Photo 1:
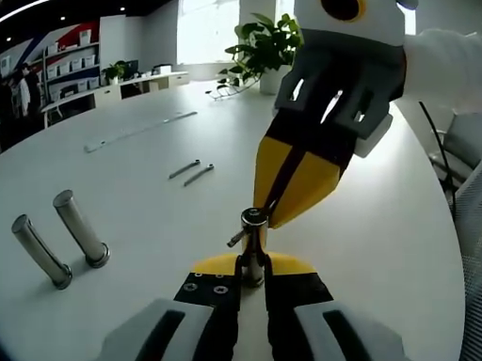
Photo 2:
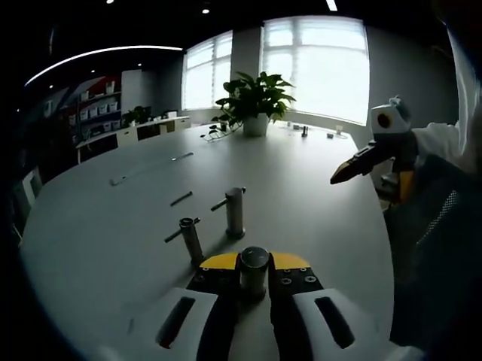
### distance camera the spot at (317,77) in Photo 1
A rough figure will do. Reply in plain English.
Its depth is about 113 millimeters.

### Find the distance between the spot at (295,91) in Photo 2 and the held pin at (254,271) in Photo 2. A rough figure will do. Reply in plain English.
That's roughly 2617 millimeters.

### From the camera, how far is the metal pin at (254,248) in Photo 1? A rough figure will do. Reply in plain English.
The metal pin at (254,248) in Photo 1 sits about 101 millimeters away.

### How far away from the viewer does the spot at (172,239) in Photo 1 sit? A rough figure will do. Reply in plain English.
Roughly 159 millimeters.

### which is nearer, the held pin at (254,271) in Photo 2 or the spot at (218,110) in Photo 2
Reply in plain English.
The held pin at (254,271) in Photo 2.

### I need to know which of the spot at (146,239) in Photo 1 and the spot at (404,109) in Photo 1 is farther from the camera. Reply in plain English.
I'd go with the spot at (404,109) in Photo 1.

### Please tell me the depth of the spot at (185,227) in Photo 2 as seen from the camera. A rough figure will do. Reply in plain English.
Roughly 125 millimeters.

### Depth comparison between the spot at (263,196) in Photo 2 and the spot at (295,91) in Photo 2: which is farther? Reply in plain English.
The spot at (295,91) in Photo 2, it's more distant.

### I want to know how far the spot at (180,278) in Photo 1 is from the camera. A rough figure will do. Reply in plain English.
Close to 130 millimeters.

